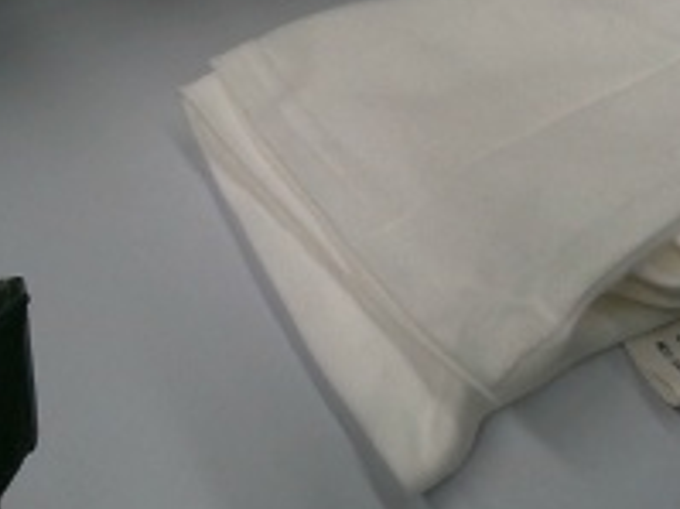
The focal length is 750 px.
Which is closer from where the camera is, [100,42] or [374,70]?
[374,70]

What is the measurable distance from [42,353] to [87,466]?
0.038 metres

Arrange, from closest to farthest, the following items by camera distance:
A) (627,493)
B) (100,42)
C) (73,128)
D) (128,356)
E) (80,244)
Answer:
(627,493) < (128,356) < (80,244) < (73,128) < (100,42)

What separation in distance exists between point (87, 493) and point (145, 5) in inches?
7.32

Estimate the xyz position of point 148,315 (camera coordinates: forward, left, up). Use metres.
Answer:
(0.201, 0.052, -0.017)

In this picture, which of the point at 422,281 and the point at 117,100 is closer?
the point at 422,281

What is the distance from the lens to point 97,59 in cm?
26.7

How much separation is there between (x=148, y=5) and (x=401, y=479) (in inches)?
8.20

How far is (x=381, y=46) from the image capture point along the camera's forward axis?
21.2 centimetres

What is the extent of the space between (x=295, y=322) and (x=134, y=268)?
55 mm

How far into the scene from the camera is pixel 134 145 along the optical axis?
9.42 inches

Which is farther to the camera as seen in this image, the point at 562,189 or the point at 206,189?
the point at 206,189

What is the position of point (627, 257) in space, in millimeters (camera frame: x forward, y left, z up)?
(148, -57, -1)

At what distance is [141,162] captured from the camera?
9.24 inches

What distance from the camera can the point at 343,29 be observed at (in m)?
0.220

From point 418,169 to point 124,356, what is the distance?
3.59 inches

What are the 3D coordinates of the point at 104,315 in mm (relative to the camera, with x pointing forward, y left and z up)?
(204, 65, -17)

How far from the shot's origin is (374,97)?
204mm

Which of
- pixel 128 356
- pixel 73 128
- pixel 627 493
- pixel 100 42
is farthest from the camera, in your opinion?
pixel 100 42

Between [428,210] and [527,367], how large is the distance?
0.050 metres

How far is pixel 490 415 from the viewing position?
6.71 inches

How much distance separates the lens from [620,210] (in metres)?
0.157

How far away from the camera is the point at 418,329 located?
0.165 metres
